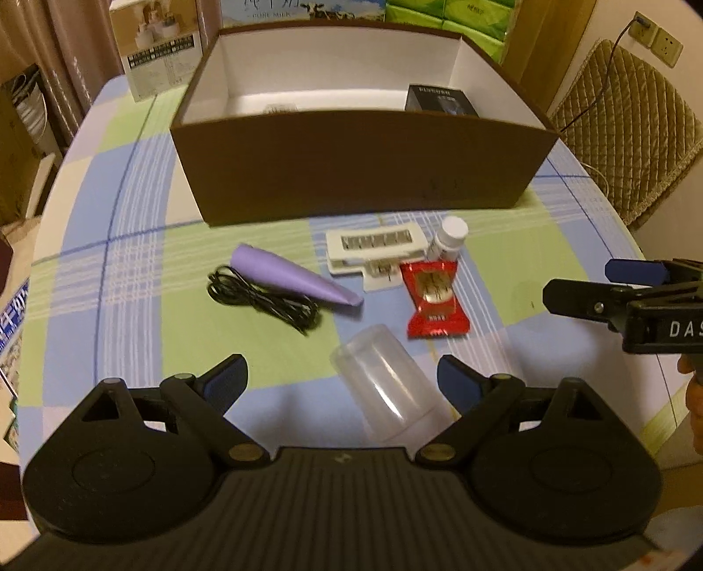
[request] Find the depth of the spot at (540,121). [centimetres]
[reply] Looks like 26.2 centimetres.
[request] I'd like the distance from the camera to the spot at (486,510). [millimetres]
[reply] 43 millimetres or so.
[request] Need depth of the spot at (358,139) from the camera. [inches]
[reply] Roughly 9.2 inches.
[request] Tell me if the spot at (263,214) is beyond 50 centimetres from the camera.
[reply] no
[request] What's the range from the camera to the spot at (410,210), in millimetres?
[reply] About 328 millimetres.
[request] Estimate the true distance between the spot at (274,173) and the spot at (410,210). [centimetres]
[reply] Best guess: 14.6 centimetres.
